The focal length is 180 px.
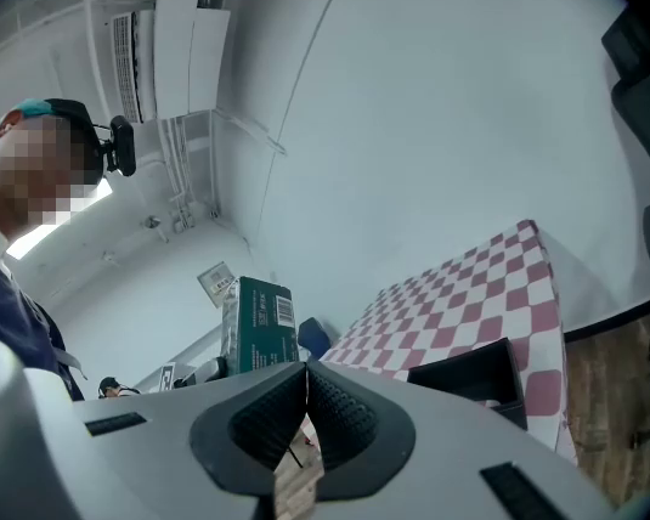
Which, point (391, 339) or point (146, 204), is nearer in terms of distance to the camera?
point (391, 339)

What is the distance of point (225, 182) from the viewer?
2.181 metres

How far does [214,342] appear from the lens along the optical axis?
200.8 cm

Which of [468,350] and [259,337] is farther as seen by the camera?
[468,350]

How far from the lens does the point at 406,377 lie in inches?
17.24

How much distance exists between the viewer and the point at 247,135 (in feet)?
4.776

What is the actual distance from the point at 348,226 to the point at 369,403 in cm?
125.8

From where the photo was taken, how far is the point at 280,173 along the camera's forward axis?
1449 millimetres

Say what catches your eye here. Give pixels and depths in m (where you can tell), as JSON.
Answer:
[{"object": "table", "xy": [467, 297], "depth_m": 0.540}, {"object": "packet", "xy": [260, 325], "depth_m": 0.190}, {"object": "container", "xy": [473, 378]}]

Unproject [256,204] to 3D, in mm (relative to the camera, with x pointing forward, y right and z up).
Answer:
(1942, -756, 631)

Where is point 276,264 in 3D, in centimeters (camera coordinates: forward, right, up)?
(235.3, -63.9, -5.3)

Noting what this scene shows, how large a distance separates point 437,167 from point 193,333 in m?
2.844

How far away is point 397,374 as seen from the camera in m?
0.468

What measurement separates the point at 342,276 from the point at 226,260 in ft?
6.135

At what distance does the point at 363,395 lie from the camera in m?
0.065

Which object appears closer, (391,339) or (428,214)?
(391,339)

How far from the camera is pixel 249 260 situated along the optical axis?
8.810 ft

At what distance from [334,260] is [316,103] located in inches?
44.88
